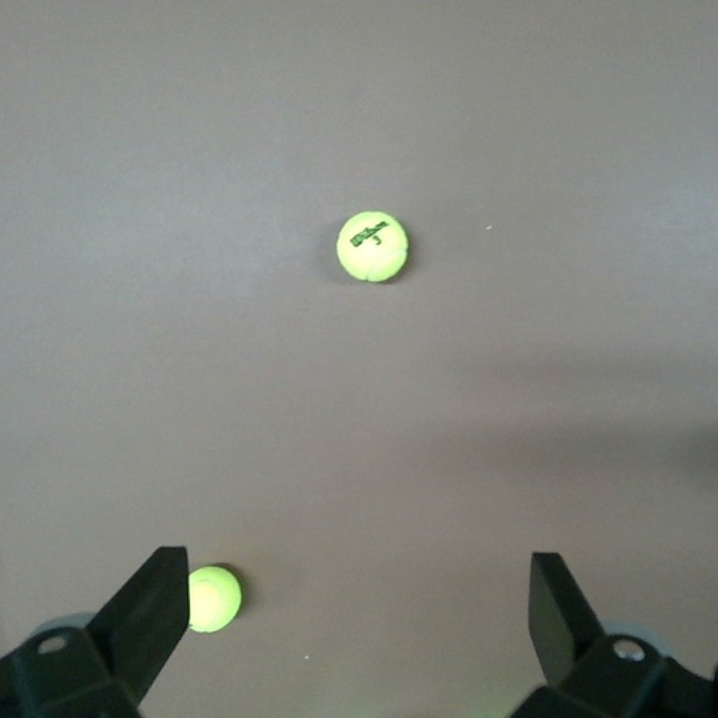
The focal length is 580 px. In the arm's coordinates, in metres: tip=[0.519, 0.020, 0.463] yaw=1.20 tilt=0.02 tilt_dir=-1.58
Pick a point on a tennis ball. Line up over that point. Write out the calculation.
Tennis ball: at (373, 243)
Where the gripper would land: (396, 381)
Error right in the picture ≈ -0.018 m
Error up in the picture ≈ 0.141 m
Picture right, in the arm's axes = (cos(yaw), sin(yaw)) = (cos(1.20), sin(1.20)) = (0.362, 0.932)
Picture up, in the arm's axes = (-sin(yaw), cos(yaw)) = (-0.932, 0.362)
Move = error right · picture right + error up · picture up = -0.018 · (0.362, 0.932) + 0.141 · (-0.932, 0.362) = (-0.138, 0.034) m
Goal = tip + move = (0.519, 0.020) + (-0.138, 0.034) = (0.381, 0.054) m
Length of the move = √((-0.138)² + 0.034²) = 0.142 m
Lined up before moving (within 0.02 m)? 0.142 ≥ 0.02, so no
